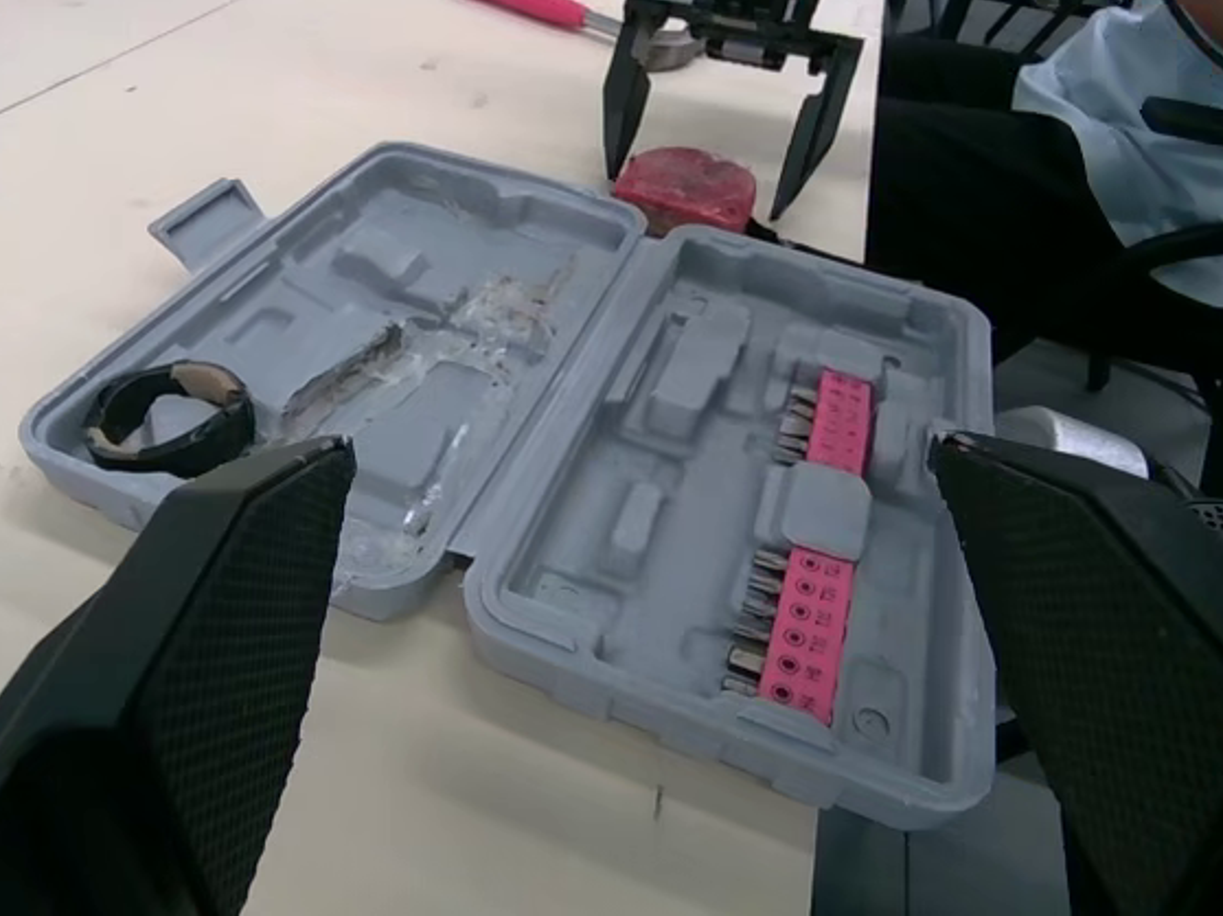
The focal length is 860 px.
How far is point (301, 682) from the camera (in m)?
0.086
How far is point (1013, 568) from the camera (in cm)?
8.5
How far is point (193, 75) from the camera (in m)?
0.445
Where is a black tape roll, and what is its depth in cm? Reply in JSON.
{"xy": [121, 410], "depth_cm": 24.2}
